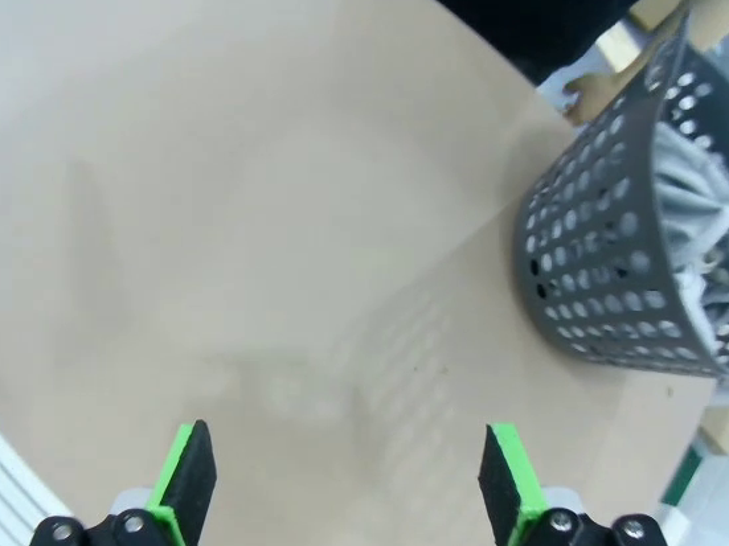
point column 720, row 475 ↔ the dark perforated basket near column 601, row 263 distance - 62 inches.
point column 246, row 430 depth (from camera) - 13 inches.
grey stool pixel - Not in the image.
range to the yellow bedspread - Yellow bedspread not found.
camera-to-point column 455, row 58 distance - 18 inches.
